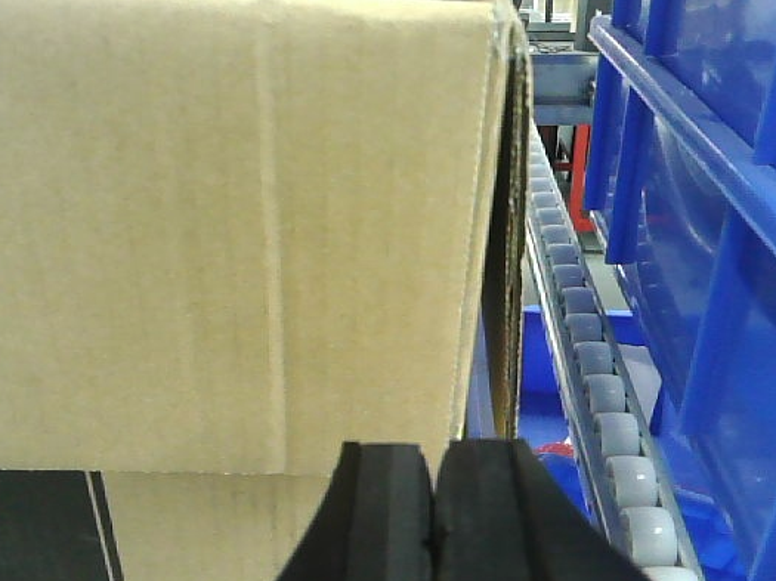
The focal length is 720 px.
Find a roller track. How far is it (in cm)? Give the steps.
Location: (603, 405)
Edges: (563, 404), (629, 380)
Size in pixels = sqrt((629 - 563)^2 + (404 - 380)^2) = 70 px
Actual size ≈ 4.6 cm
Distance from the camera = focal length * actual size / size in pixels = 720 * 4.6 / 70 = 47.3 cm
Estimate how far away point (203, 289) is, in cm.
17.8
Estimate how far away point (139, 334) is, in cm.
18.4
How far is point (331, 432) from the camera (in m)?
0.200
